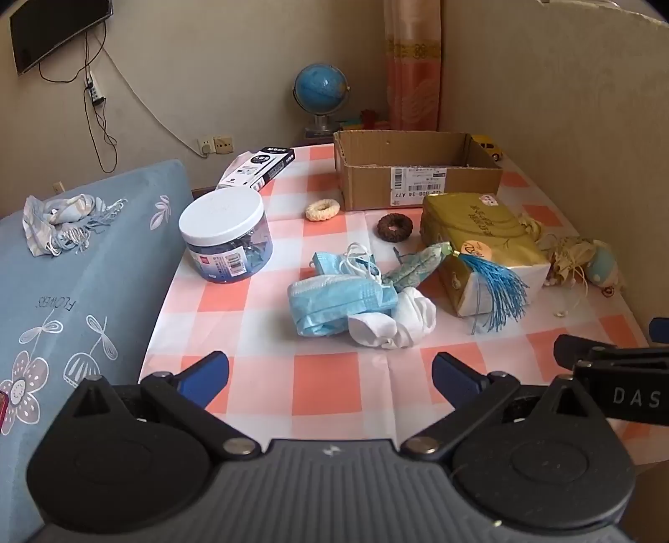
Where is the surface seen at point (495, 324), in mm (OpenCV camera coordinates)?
(147, 40, 249)

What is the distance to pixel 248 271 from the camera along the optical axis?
13.22 inches

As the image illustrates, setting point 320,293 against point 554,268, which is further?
point 554,268

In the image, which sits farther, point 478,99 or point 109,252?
point 478,99

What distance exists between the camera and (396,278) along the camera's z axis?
277 millimetres

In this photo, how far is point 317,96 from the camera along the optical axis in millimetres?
1010

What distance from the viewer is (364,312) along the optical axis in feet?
0.778

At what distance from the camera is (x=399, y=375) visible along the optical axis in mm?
243

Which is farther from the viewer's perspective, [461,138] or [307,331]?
[461,138]

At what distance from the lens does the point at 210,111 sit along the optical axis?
118.7cm

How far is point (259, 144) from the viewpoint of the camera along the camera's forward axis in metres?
1.331

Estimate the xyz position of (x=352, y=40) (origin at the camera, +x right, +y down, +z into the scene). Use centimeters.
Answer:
(8.7, -98.5, 100.2)

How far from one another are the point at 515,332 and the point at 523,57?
52.3 cm

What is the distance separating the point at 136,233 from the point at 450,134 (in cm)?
73.7

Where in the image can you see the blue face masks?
(335, 299)

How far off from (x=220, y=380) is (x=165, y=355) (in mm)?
195

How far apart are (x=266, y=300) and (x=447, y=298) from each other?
0.184 meters

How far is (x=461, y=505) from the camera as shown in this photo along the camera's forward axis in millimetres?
39
